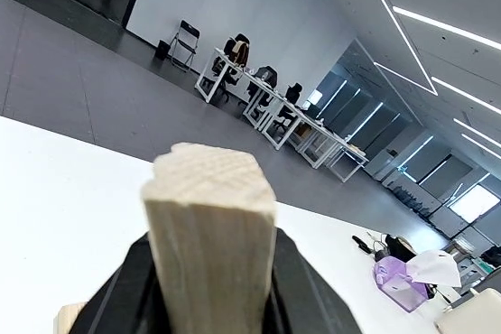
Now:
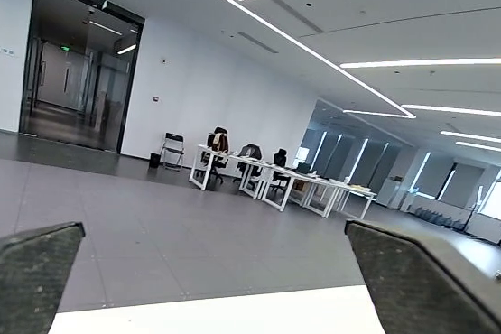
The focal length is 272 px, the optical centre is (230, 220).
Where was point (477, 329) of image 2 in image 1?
on the gripper
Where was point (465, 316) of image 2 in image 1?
on the gripper
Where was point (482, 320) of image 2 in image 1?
on the gripper
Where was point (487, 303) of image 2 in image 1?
on the gripper
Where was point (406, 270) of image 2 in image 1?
on the gripper
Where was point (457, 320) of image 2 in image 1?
on the gripper
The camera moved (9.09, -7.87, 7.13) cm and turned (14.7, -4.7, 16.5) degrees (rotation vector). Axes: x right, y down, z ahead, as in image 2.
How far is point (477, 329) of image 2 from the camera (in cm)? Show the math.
Same point in image 1: it moves with the camera, so can't triangulate
Depth ~ 4.8 cm
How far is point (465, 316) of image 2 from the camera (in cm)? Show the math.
Same point in image 1: it moves with the camera, so can't triangulate
Depth ~ 5.1 cm
